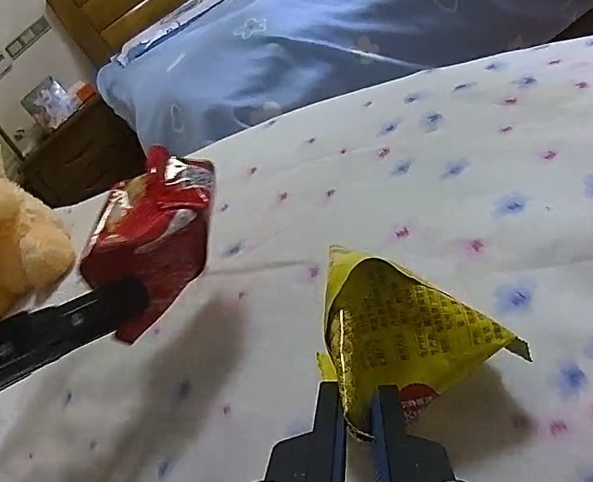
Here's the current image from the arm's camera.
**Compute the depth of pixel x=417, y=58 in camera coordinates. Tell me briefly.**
579 mm.

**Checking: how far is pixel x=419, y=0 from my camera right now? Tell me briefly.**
It's roughly 569 mm from the lens.

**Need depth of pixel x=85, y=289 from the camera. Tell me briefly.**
Roughly 393 mm.

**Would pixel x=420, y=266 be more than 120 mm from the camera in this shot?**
yes

